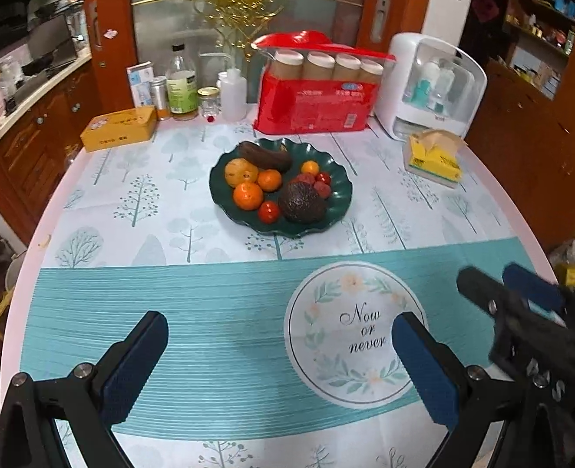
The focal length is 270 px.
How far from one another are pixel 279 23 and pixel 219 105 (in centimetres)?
27.3

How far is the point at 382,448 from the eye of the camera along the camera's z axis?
21.9cm

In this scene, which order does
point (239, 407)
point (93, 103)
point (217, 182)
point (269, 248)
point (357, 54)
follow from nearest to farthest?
1. point (239, 407)
2. point (269, 248)
3. point (217, 182)
4. point (357, 54)
5. point (93, 103)

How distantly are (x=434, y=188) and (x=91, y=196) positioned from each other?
703 millimetres

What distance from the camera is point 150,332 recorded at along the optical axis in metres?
0.089

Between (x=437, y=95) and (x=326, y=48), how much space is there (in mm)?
325

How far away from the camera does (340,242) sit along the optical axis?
39.9 centimetres

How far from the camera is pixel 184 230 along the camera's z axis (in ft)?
1.246

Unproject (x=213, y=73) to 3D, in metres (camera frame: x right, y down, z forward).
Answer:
(-0.180, -0.404, 0.566)

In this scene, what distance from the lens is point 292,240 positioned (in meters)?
0.391

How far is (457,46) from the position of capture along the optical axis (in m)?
0.559

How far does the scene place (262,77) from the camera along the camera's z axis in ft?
1.508

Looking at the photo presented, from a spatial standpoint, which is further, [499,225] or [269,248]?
[499,225]

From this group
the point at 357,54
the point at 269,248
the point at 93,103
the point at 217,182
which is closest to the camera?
the point at 269,248

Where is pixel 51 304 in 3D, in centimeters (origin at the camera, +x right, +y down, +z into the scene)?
(-34.5, 10.2, 26.6)

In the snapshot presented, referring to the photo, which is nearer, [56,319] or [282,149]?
[56,319]

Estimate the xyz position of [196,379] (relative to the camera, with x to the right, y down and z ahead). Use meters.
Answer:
(-0.100, 0.162, 0.254)

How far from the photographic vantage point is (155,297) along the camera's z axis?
0.307 meters

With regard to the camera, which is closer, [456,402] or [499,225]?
[456,402]

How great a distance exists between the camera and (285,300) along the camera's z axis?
0.330 metres

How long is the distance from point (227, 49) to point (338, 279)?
0.626 m

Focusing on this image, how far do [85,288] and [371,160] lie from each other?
0.587 metres

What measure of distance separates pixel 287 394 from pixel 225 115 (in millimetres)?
585
